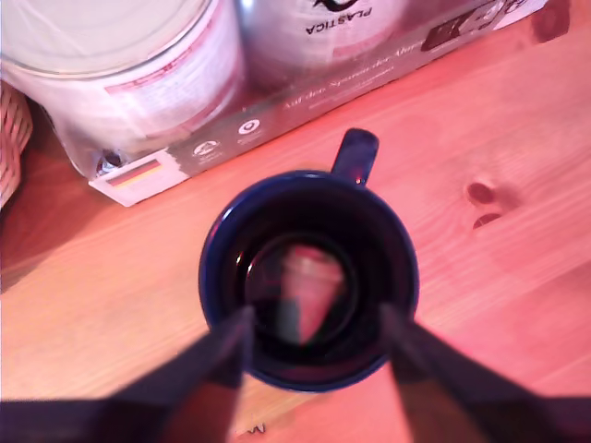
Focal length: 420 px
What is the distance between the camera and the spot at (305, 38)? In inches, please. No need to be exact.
Approximately 7 in
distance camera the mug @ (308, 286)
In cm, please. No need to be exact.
Approximately 22 cm
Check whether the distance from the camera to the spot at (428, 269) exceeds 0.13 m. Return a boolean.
True
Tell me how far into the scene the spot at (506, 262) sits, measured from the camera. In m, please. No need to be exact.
Approximately 0.24 m
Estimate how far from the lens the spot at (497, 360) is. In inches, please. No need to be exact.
Approximately 9 in
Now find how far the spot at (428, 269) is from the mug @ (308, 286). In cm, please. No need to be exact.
Approximately 7 cm
